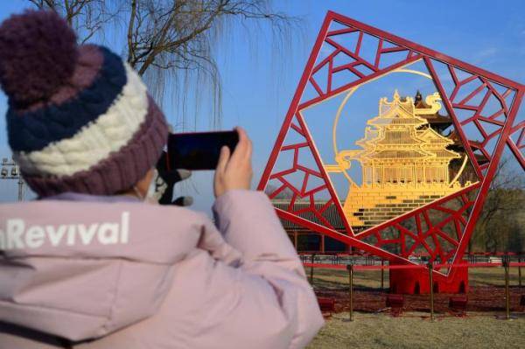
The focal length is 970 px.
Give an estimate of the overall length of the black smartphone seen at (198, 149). approx. 0.15 m
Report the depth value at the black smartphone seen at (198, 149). approx. 1.92 m
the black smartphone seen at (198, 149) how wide approx. 0.07 m
